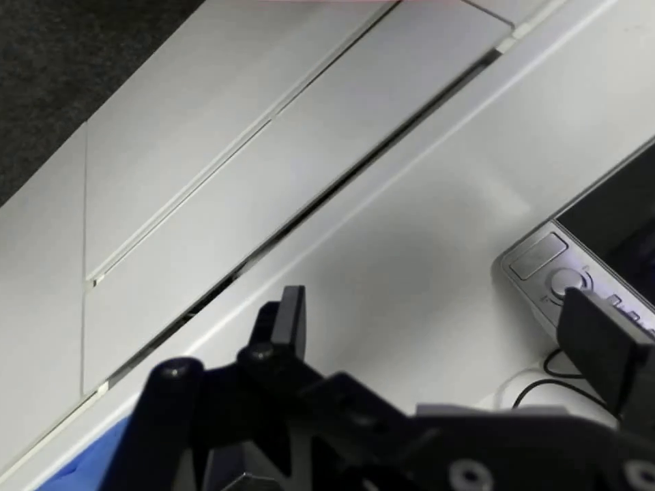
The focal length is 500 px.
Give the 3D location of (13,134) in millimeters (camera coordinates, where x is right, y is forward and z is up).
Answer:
(-701, 1149, 248)

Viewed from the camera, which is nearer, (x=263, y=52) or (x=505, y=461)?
(x=505, y=461)

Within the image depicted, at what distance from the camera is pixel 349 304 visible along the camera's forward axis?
20.84 inches

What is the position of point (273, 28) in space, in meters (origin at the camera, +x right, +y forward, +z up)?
(-0.082, 0.767, 0.330)

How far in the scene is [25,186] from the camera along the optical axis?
1132 mm

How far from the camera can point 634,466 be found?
0.256 feet

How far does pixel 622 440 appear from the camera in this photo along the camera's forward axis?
0.092 meters

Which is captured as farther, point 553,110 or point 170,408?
point 553,110

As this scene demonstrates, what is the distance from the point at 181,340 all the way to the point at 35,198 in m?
0.735

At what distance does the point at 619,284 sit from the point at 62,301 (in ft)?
2.315

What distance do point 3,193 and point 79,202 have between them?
491 mm

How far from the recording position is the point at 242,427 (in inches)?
4.49

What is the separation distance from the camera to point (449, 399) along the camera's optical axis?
2.555ft

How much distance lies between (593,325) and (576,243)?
1.350 ft

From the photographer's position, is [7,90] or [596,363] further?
[7,90]

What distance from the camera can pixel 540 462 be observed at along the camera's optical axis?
0.286 feet

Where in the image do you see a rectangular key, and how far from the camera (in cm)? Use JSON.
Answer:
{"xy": [537, 256], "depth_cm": 53.1}

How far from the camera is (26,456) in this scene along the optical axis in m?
0.573
